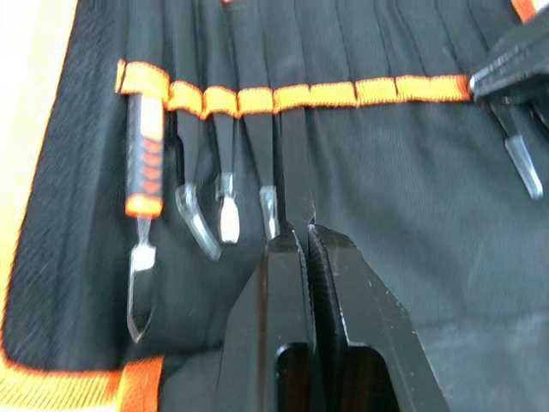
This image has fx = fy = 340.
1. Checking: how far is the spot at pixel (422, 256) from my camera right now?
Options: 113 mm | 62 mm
113 mm
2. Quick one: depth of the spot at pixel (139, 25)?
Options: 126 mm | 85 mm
126 mm
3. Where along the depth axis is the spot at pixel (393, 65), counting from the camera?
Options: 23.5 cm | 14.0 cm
14.0 cm
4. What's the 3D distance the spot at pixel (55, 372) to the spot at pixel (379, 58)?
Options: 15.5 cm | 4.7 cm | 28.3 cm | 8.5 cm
15.5 cm
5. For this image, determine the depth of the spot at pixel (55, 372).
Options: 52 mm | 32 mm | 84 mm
84 mm
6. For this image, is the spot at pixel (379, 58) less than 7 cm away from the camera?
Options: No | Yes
No
